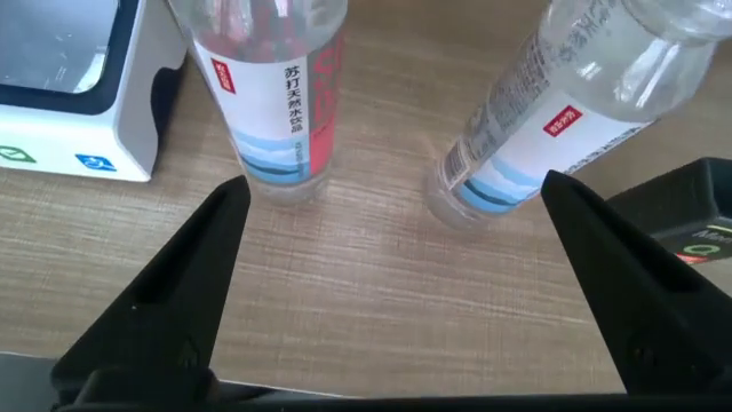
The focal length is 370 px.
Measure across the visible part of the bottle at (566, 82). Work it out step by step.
Actual size ≈ 5.2 cm
Endpoints: (535, 32), (608, 149)
Size in the image = √((608 - 535)² + (149 - 32)²) = 138 px
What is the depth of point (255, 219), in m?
0.249
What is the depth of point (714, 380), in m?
0.061
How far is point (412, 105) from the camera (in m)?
0.298
